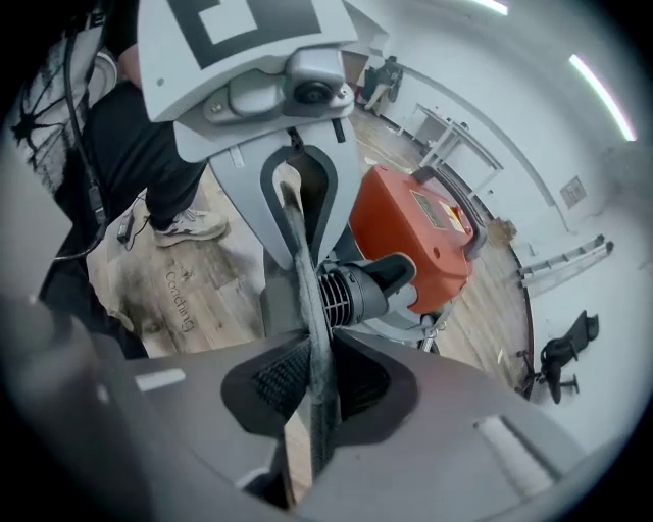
**Question:** Looking at this photo, is the surface at <283, 241> or the surface at <410, 132> farther from where the picture was taken?
**Answer:** the surface at <410, 132>

**Question:** does the surface at <255, 205> sit closer to the lens than the surface at <210, 174> does
Answer yes or no.
**Answer:** yes

**Question:** Depth difference? the surface at <400, 146> vs. the surface at <252, 179>. I need it in centimeters. Round it.
**Answer:** ~204 centimetres

**Question:** How much distance lies between the surface at <252, 179> and the surface at <210, 174>, point to point? I need it in centimeters. Round it.
**Answer:** ~85 centimetres

**Question:** Is the surface at <210, 300> less than 25 centimetres out from the lens? Answer yes or no.
**Answer:** no

